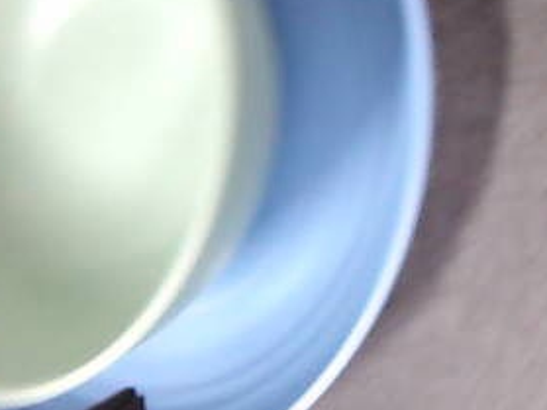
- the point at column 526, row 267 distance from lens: 209 mm.
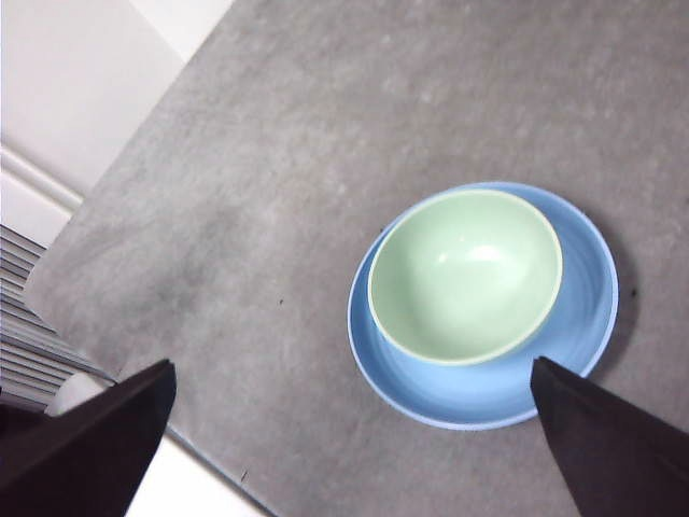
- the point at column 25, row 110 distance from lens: 1212 mm.
